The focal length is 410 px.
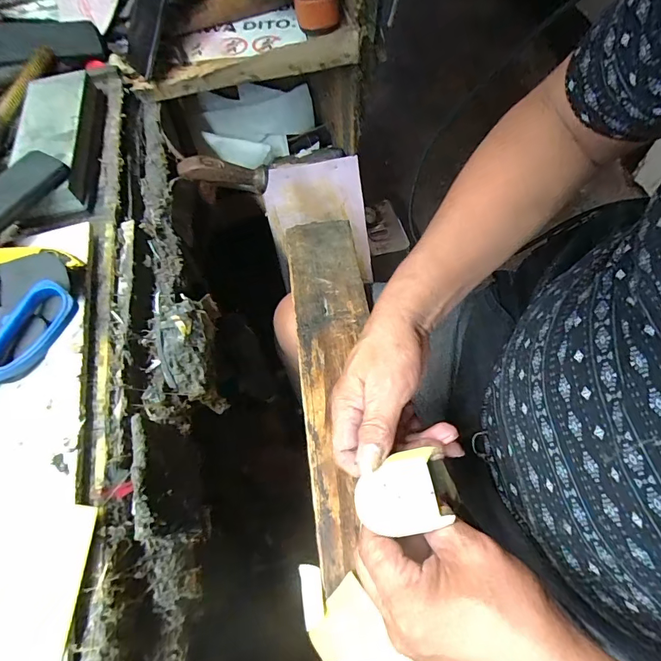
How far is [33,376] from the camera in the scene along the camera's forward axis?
28.3 centimetres

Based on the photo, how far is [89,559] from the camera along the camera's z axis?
232 millimetres

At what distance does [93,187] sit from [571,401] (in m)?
0.435

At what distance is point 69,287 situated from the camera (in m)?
0.301

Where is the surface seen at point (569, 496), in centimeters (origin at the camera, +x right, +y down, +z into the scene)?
(15.8, 10.9, 26.9)

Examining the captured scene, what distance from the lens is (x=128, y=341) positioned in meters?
0.314

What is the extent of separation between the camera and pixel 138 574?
0.249 m

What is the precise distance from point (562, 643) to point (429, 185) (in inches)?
50.96

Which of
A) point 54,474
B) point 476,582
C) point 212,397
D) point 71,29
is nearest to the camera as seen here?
point 476,582

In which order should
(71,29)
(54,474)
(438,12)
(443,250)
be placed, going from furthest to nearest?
(438,12) > (71,29) > (443,250) > (54,474)

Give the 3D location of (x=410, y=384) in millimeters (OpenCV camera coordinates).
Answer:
(56, 38, 285)

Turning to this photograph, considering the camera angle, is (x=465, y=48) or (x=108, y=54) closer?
(x=108, y=54)

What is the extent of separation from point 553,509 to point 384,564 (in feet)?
0.427

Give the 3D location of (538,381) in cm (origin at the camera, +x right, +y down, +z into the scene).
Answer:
(15.0, 3.7, 29.3)

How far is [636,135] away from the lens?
278 millimetres

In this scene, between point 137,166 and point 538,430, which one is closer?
point 538,430

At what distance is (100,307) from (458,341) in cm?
34.4

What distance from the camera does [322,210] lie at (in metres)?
0.743

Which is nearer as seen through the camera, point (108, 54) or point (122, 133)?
point (122, 133)

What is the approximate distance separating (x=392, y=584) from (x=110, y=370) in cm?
23.5

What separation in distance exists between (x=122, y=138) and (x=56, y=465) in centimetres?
33.7

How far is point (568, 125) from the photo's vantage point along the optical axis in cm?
31.6

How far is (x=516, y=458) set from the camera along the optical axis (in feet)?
1.045
